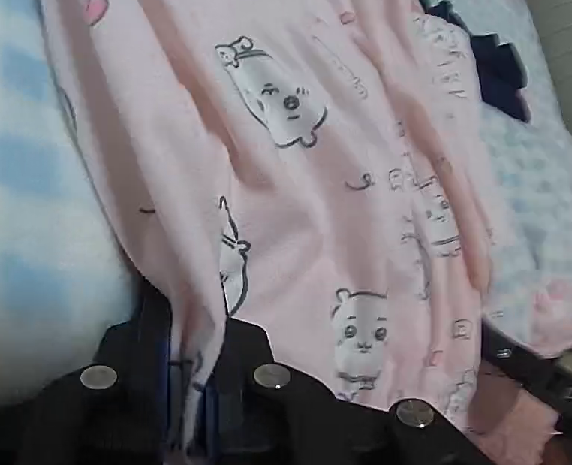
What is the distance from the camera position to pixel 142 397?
0.076m

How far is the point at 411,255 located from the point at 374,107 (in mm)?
64

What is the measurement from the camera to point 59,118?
3.89 inches

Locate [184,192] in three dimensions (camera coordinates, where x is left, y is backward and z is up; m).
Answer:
(0.023, -0.102, 0.009)

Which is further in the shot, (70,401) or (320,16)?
(320,16)

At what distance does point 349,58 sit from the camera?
0.195m

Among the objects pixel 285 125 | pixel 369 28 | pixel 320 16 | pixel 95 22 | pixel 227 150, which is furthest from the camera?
pixel 369 28

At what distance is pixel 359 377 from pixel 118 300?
0.092 m

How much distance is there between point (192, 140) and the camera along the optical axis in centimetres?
11.0

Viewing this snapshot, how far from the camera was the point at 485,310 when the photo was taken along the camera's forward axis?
12.10 inches

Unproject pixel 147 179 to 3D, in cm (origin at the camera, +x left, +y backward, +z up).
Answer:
(3.0, -9.9, 1.1)

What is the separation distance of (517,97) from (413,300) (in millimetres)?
493

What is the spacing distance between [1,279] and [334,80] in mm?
140

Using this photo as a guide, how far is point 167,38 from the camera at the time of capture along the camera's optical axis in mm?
120

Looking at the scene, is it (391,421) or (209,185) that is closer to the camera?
(391,421)

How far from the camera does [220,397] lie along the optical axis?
0.263 ft

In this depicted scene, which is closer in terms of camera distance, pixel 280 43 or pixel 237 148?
pixel 237 148

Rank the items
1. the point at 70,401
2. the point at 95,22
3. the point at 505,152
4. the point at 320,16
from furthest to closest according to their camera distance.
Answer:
the point at 505,152 → the point at 320,16 → the point at 95,22 → the point at 70,401

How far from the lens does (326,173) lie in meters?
0.158

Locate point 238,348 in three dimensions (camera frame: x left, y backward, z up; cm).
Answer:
(0.9, -9.4, -2.4)

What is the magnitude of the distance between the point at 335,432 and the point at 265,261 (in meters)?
0.065

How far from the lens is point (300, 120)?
0.153 m

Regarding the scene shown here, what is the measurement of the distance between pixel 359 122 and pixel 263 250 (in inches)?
3.09
